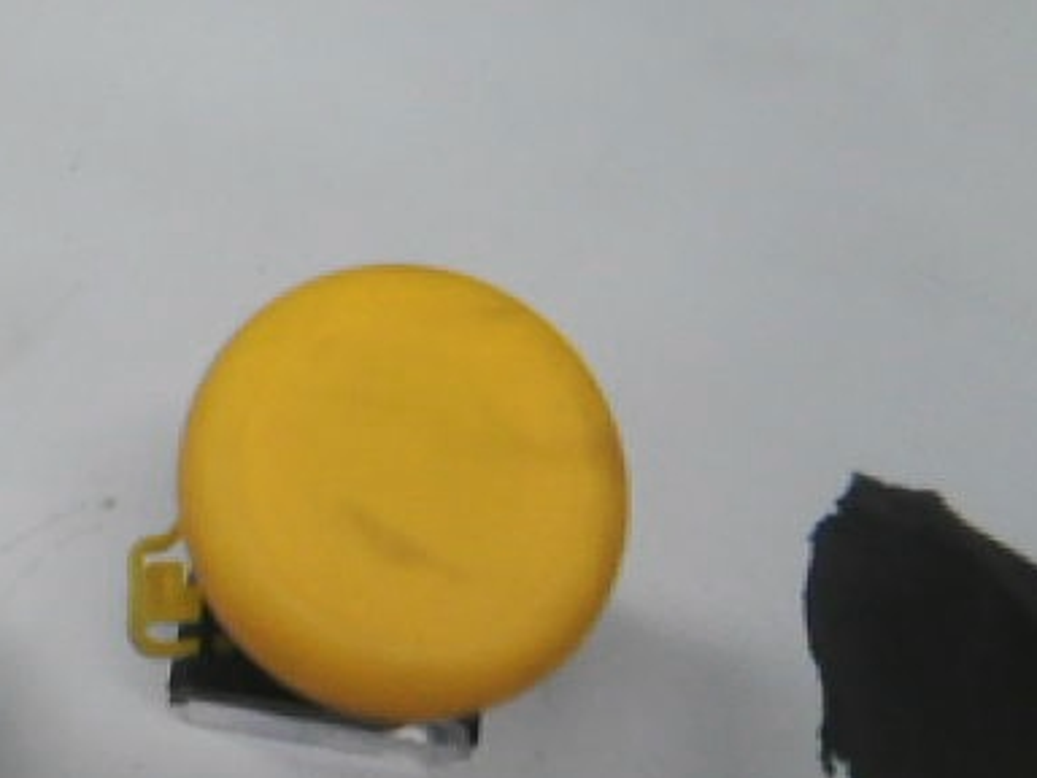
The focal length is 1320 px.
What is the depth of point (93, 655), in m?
0.170
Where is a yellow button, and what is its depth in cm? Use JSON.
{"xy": [406, 463], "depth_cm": 10.8}
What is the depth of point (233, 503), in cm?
10.5
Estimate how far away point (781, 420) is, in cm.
19.5
